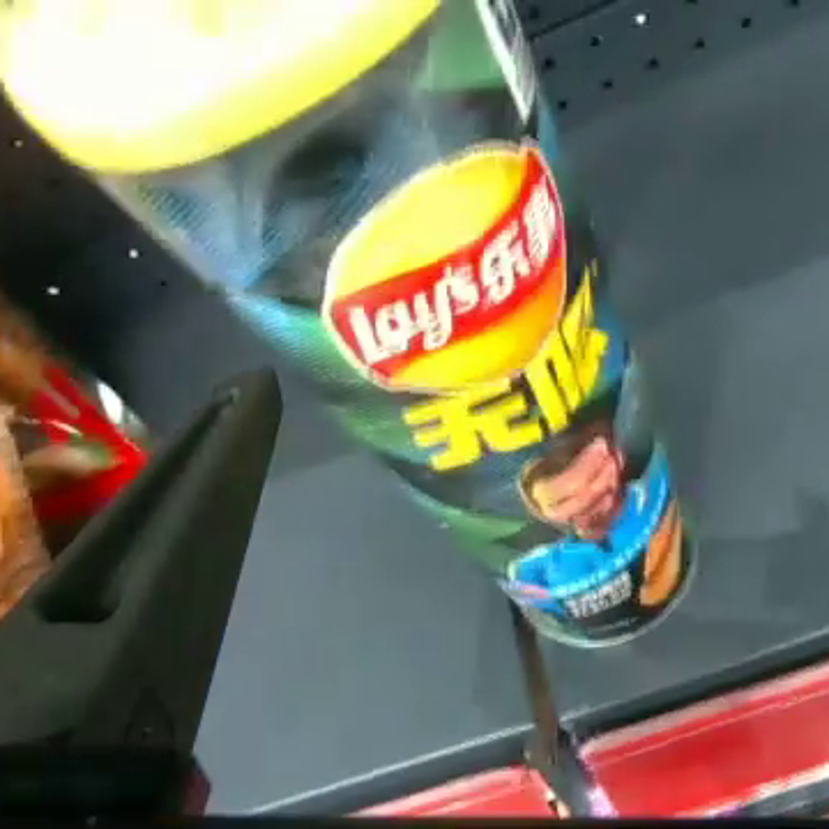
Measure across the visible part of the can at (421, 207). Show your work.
Physical size ~ 5.6 cm
Opposite edges: (280, 350), (536, 92)
Size in pixels = sqrt((536 - 280)**2 + (350 - 92)**2) = 363 px
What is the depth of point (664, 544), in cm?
21.0
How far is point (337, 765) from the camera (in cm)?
24.8
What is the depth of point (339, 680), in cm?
26.5
